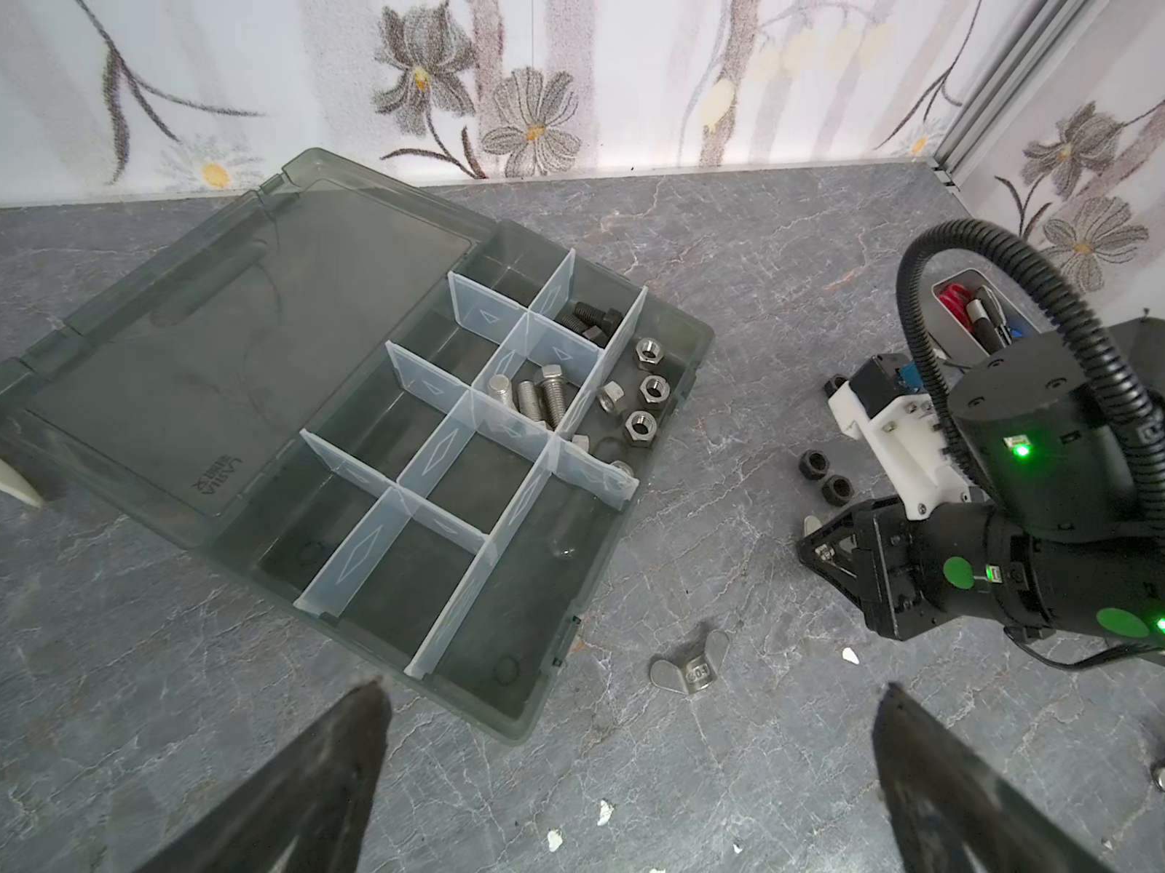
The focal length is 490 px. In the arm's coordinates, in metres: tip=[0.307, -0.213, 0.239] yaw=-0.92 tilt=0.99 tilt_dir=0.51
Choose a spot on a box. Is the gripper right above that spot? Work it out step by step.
Box: pixel (542, 681)
Spot straight below the gripper: (546, 718)
Error right in the picture ≈ -0.005 m
Error up in the picture ≈ 0.016 m
Picture right, in the arm's axes = (cos(yaw), sin(yaw)) = (cos(-0.92), sin(-0.92)) = (0.606, -0.796)
Picture up, in the arm's axes = (-sin(yaw), cos(yaw)) = (0.796, 0.606)
Move = error right × picture right + error up × picture up = -0.005 × (0.606, -0.796) + 0.016 × (0.796, 0.606) = (0.010, 0.014) m
Target = tip + move = (0.307, -0.213) + (0.010, 0.014) = (0.317, -0.199) m
Length of the move = √(0.010² + 0.014²) = 0.017 m
Lined up (within 0.02 m)? 0.017 < 0.02, so yes
